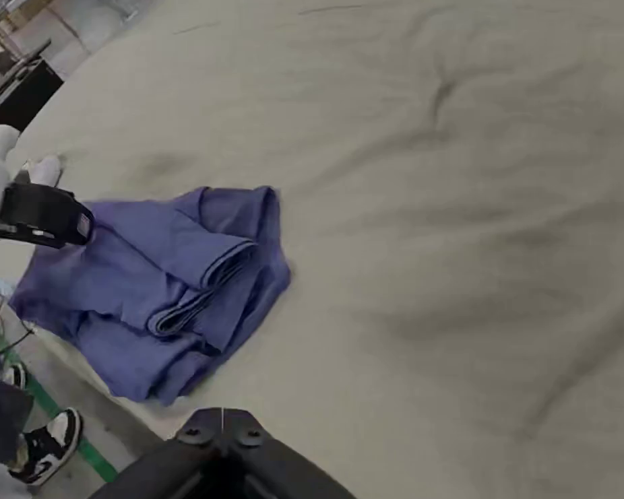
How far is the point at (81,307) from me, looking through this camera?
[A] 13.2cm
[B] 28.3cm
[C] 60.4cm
B

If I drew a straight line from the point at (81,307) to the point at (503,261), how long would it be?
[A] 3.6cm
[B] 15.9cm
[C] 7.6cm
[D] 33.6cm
D

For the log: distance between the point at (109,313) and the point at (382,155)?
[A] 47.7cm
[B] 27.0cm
B

